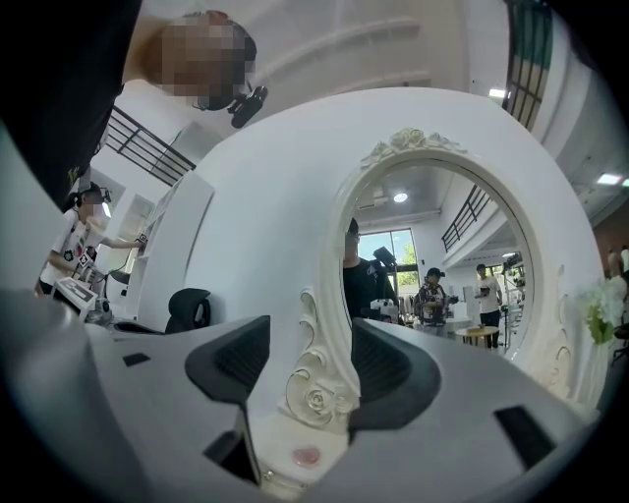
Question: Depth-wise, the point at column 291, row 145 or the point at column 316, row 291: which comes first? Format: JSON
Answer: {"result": "point at column 316, row 291"}

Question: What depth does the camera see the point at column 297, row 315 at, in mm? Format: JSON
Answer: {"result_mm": 363}

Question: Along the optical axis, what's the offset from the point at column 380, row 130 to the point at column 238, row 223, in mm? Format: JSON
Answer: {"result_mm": 178}

